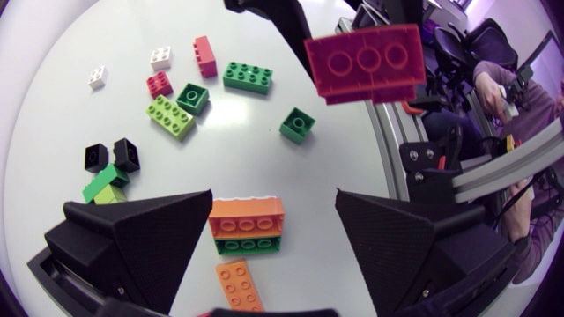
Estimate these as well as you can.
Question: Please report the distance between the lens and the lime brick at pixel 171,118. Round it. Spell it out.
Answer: nine inches

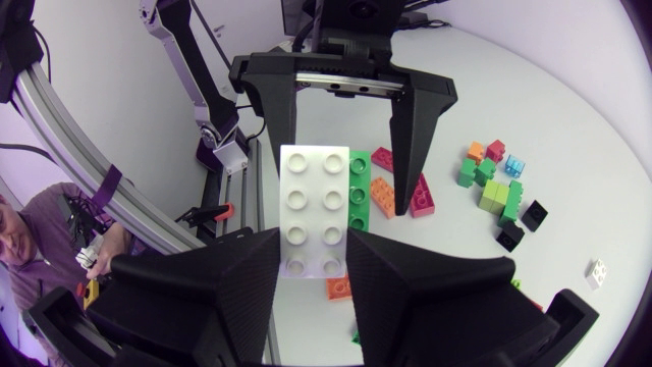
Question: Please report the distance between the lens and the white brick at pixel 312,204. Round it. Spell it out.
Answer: four inches

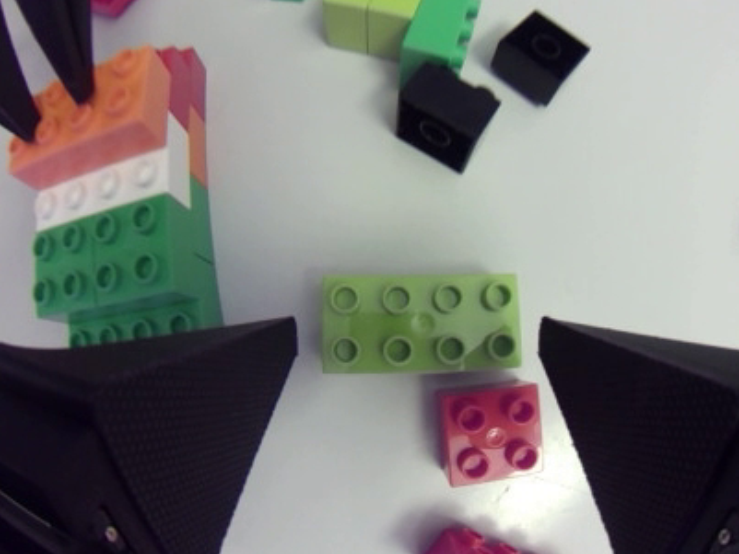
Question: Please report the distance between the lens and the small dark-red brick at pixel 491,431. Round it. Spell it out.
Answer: five inches

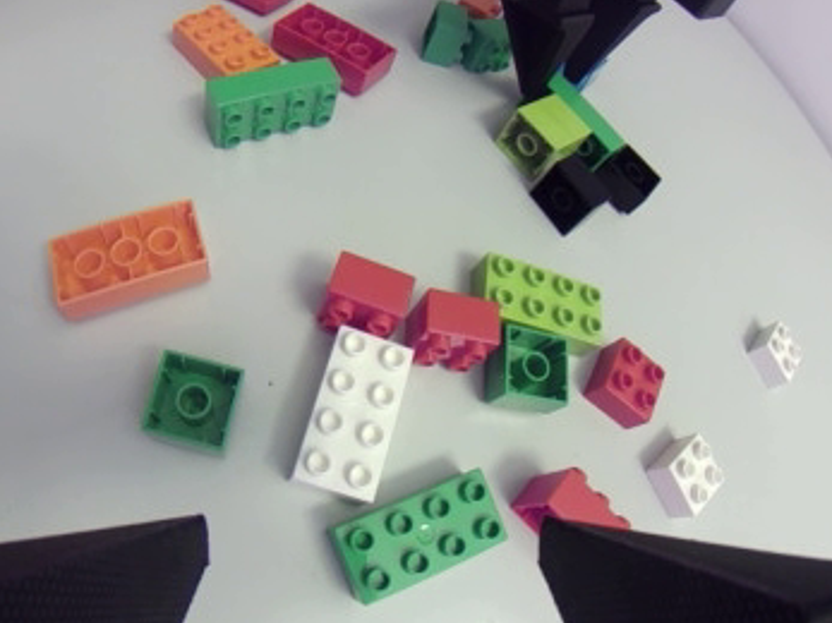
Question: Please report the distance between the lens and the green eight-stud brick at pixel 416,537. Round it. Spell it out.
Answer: eight inches

